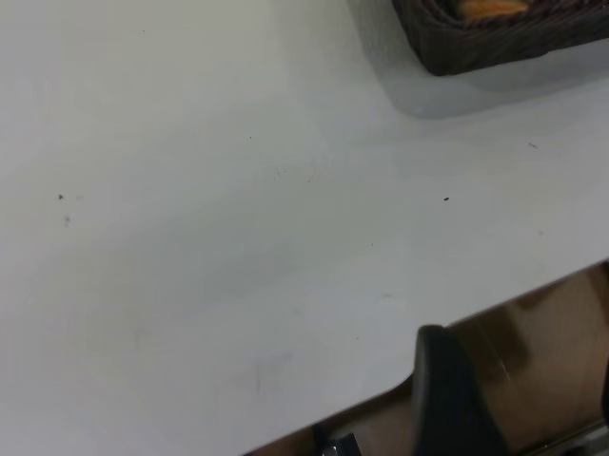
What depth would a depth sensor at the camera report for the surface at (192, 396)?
400 millimeters
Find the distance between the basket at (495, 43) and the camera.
429 millimeters
